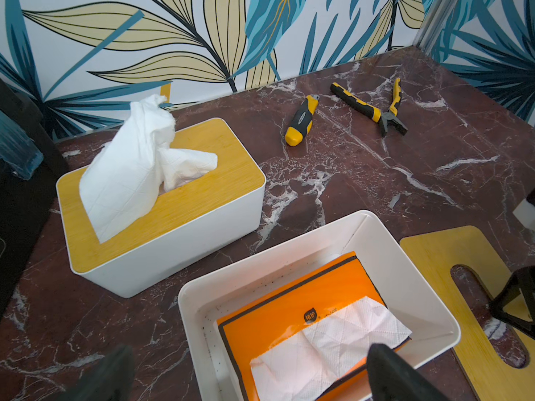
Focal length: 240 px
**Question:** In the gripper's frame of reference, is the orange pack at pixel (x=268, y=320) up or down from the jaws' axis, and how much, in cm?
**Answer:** 8.7 centimetres down

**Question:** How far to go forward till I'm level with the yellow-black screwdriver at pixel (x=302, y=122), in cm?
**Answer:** 40.0 centimetres

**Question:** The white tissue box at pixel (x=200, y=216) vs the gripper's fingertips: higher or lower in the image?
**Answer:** higher

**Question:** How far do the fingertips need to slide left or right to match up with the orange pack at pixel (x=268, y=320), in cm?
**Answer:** 1.6 centimetres right

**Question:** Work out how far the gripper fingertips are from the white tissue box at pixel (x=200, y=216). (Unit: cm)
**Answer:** 17.5 centimetres

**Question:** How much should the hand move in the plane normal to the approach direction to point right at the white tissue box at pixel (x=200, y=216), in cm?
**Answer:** 5.1 centimetres left, then 2.7 centimetres down

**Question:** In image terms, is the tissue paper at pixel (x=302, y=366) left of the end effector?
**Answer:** no

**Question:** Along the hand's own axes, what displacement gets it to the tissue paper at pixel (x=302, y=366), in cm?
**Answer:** 4.2 centimetres right, then 10.2 centimetres down, then 6.2 centimetres forward

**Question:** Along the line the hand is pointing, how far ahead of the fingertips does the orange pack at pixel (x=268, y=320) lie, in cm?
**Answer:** 9.2 centimetres

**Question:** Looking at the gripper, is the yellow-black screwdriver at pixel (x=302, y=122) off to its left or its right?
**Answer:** right

